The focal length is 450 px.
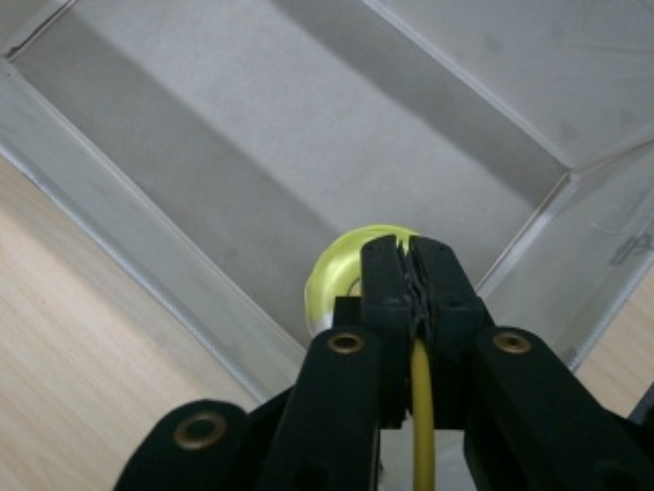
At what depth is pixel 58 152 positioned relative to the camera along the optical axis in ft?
0.930

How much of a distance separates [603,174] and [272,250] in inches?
10.43

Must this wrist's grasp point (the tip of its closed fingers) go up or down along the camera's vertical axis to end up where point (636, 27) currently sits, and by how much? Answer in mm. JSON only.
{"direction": "up", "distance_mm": 129}

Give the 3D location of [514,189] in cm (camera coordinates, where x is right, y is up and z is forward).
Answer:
(16.2, 4.8, 37.1)

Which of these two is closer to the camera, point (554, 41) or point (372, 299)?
point (372, 299)

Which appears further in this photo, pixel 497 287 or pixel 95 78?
pixel 95 78

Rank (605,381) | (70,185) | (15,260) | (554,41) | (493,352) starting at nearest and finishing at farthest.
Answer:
(493,352) < (70,185) < (554,41) < (605,381) < (15,260)

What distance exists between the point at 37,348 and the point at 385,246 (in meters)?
0.380

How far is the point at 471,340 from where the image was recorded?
7.9cm

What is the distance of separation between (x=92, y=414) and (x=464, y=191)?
1.179 ft

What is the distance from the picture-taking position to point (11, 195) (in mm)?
410

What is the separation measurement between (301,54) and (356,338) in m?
0.378

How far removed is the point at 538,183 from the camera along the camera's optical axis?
36.9 cm

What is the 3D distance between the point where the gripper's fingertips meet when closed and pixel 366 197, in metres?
0.273

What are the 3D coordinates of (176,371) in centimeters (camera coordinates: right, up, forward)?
(-12.2, -10.4, 37.6)

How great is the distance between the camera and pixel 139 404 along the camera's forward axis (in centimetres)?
37.5

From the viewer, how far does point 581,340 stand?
6.80 inches

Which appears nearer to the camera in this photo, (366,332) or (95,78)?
(366,332)

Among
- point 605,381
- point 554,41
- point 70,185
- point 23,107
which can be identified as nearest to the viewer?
point 70,185

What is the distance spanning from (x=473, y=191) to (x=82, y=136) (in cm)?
34.3

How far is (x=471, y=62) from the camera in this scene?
37.3 centimetres

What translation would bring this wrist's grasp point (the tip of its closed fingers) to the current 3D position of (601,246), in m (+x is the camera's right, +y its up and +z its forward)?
(0.127, 0.006, 0.111)

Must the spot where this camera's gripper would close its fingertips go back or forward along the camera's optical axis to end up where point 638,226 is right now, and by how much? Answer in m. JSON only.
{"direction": "forward", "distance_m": 0.088}

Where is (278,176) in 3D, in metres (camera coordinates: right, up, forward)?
(-0.040, 0.059, 0.387)

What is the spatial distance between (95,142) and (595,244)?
0.399 meters

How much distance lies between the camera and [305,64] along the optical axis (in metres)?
0.400

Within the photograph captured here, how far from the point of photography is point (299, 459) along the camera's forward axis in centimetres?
5.1
